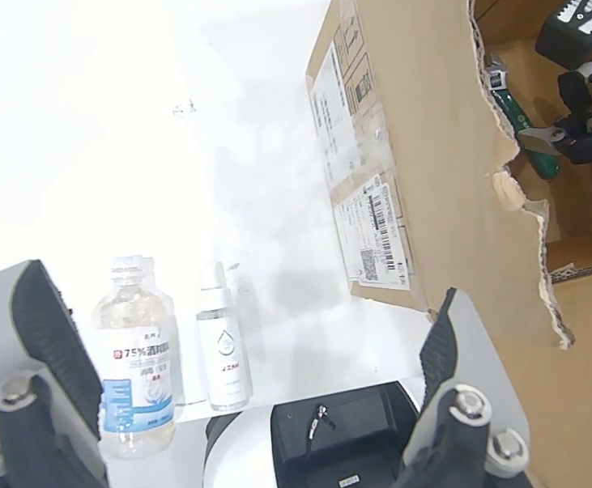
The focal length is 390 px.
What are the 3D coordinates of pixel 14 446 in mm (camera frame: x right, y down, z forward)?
(-53, 38, 63)

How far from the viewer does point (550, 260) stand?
0.318 metres

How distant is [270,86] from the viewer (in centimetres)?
41.1

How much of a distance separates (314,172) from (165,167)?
0.503ft

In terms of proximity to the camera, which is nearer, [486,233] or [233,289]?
[486,233]

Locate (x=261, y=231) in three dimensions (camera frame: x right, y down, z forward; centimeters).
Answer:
(-3.5, -1.3, 40.0)

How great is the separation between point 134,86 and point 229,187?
5.55 inches

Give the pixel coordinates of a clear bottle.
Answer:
(136,362)

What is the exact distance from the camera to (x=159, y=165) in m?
0.386

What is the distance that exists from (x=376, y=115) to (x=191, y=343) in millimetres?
273

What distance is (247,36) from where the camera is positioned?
40.9cm

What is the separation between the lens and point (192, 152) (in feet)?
1.288

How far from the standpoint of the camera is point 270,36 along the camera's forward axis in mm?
414

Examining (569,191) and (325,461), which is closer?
(569,191)

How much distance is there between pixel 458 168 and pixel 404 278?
10.3 centimetres

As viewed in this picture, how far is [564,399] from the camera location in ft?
0.702

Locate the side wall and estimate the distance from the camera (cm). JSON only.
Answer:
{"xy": [526, 224], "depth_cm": 12.8}

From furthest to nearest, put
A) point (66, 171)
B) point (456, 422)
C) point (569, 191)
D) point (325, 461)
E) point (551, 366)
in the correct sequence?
point (325, 461), point (569, 191), point (66, 171), point (551, 366), point (456, 422)

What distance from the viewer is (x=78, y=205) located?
369 mm

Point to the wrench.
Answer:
[509,112]

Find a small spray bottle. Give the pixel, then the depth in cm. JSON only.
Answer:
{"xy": [227, 345], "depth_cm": 34.9}
